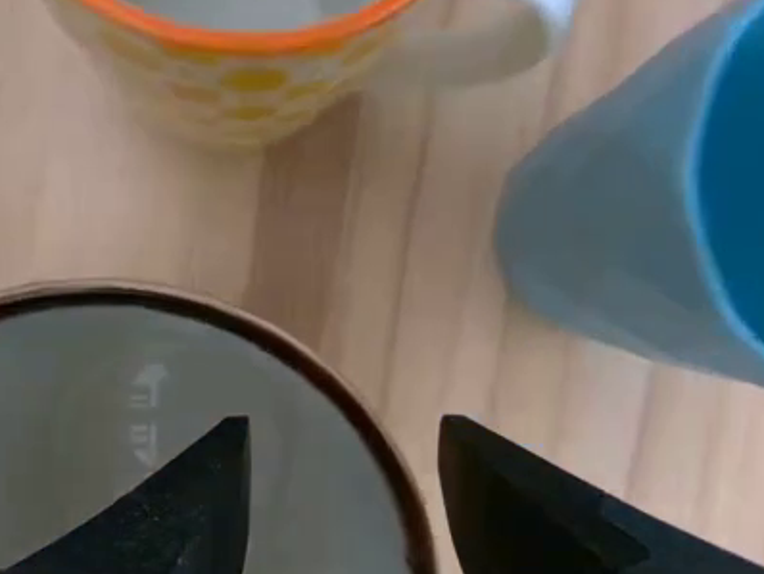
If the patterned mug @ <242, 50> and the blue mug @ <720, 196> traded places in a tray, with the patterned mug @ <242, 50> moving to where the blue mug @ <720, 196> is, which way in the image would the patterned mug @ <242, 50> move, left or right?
right
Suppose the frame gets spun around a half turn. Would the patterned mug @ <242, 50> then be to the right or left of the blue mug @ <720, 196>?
right
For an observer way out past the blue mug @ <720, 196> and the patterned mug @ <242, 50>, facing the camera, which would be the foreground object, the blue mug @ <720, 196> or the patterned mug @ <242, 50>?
the blue mug
